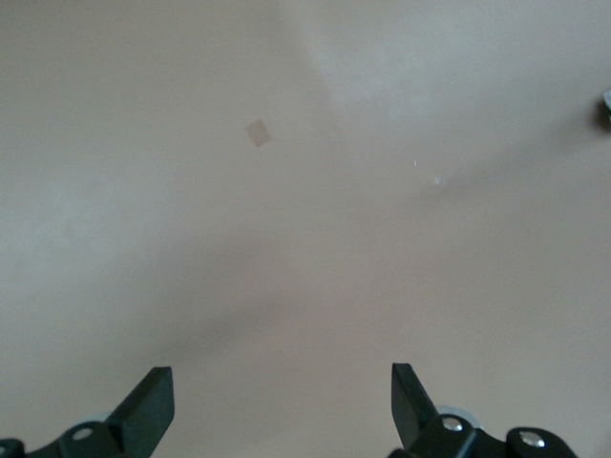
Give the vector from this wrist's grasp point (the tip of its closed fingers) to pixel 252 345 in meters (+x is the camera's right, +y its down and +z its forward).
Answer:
(-0.070, 0.101, 0.369)

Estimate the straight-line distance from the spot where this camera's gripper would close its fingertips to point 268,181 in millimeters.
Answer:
352

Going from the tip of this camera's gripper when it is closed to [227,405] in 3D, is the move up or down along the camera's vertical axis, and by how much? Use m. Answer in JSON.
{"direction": "down", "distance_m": 0.197}

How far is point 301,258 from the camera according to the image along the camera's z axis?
511mm

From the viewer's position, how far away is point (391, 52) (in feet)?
1.52

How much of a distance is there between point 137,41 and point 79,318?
37.6 centimetres

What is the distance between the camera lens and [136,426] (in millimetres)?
118

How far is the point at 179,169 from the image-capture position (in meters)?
0.48

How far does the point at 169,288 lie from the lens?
1.677 feet

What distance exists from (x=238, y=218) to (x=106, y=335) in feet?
0.83

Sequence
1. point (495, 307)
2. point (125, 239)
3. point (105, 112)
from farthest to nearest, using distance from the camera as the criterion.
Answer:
point (495, 307) → point (125, 239) → point (105, 112)

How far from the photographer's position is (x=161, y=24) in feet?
1.46

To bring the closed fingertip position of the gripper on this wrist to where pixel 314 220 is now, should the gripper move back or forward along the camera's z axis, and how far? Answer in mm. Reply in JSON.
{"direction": "forward", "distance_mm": 337}

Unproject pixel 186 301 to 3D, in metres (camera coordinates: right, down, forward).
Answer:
(-0.170, 0.096, 0.516)

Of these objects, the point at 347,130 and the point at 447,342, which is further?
the point at 447,342

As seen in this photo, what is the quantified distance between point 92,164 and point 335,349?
1.365 feet

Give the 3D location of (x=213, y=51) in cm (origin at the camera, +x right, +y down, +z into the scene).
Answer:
(-11.7, -22.5, 45.3)

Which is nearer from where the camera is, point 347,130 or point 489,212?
point 347,130

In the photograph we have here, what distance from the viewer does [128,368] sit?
53.2cm

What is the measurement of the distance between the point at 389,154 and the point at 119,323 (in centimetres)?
44.1

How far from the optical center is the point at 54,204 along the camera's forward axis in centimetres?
48.1

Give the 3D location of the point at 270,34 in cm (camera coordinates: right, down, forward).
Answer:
(-4.7, -24.4, 45.3)

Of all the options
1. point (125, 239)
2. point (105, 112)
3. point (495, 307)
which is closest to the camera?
point (105, 112)

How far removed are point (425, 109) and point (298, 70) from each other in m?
0.17

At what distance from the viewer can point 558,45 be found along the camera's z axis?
47.2cm

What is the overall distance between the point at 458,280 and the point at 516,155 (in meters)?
0.19
